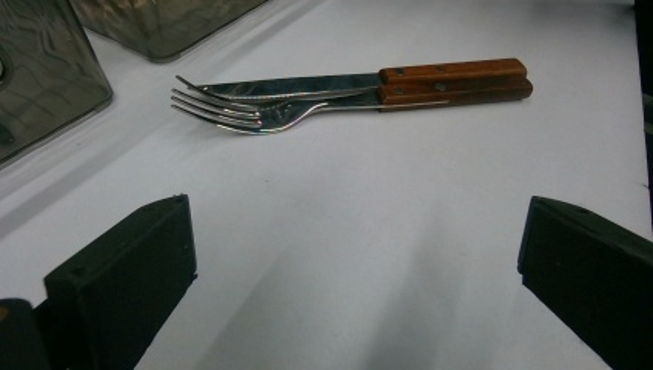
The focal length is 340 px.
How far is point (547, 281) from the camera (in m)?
0.07
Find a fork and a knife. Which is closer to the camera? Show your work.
Fork: pixel (250, 119), depth ≈ 17.0 cm
Knife: pixel (498, 71), depth ≈ 20.0 cm
Comparison: 17.0 < 20.0
Answer: fork
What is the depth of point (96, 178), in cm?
14.5
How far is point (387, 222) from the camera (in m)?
0.15
